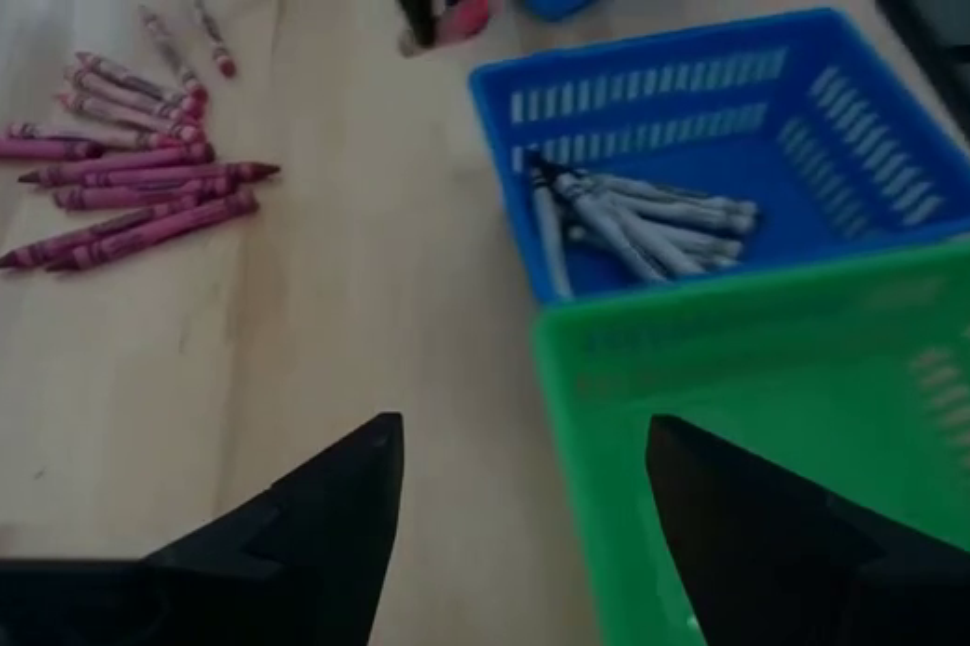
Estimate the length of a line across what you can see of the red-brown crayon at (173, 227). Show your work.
Real size ≈ 9.1 cm
Edge pixels: (49, 270), (255, 199)
Size in pixels = √((255 − 49)² + (270 − 199)²) = 218 px
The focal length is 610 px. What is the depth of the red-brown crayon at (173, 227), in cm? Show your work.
Distance from the camera = focal length × real size / size in pixels = 610 × 9.1 / 218 = 25.5 cm
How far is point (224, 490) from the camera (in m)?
0.208
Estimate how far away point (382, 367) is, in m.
0.230
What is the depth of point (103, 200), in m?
0.270
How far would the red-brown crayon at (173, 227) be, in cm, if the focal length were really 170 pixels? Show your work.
Distance from the camera = focal length × real size / size in pixels = 170 × 9.1 / 218 = 7.1 cm
